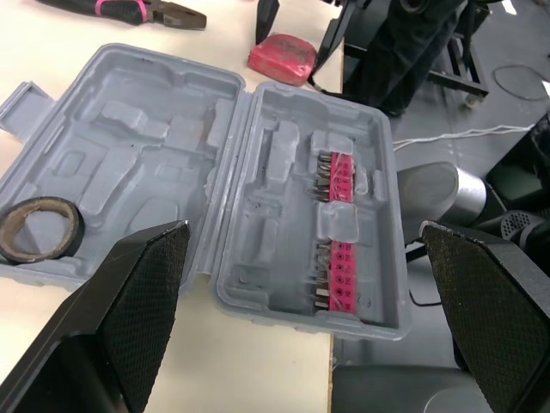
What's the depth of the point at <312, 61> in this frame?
33.1 cm
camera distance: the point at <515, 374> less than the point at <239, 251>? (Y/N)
Y
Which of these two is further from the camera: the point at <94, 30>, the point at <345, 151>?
the point at <94, 30>
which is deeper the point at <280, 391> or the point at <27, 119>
the point at <27, 119>
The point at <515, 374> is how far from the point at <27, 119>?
26.8 cm
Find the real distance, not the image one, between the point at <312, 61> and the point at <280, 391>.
28.7 cm
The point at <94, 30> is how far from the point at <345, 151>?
26.1 cm
